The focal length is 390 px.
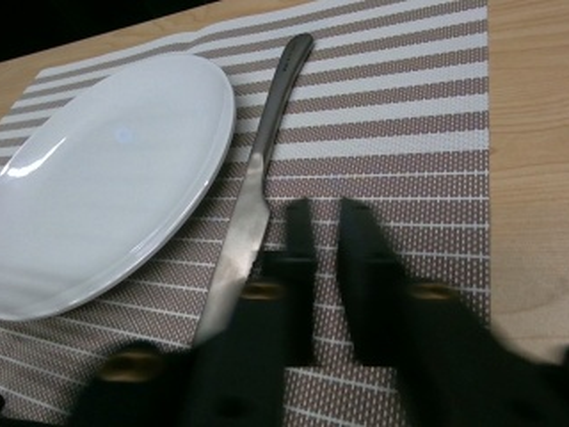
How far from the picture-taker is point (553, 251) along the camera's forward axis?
0.430 ft

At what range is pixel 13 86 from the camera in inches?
17.42

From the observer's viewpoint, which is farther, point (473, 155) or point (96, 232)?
point (96, 232)

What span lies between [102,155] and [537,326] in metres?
0.266

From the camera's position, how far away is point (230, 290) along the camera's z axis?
167 mm

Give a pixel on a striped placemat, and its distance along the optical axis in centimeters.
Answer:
(408, 116), 18.8 centimeters

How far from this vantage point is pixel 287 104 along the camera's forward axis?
229mm

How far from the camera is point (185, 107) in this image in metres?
0.257

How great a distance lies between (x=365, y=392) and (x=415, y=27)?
0.198 meters

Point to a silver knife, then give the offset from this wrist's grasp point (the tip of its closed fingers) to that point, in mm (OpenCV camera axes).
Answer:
(251, 196), offset (-26, -15, 82)

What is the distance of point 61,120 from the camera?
304mm

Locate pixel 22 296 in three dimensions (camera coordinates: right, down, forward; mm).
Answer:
(-141, 44, 206)

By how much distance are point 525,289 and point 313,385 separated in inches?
3.12

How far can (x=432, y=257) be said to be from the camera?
0.479 ft

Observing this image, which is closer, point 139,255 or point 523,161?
point 523,161

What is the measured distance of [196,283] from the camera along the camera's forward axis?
0.182 metres

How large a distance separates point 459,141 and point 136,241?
0.539ft

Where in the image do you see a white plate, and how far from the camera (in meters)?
(100, 178), 0.255 meters

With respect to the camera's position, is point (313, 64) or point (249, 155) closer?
point (249, 155)

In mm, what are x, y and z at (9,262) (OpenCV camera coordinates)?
(-169, 30, 237)
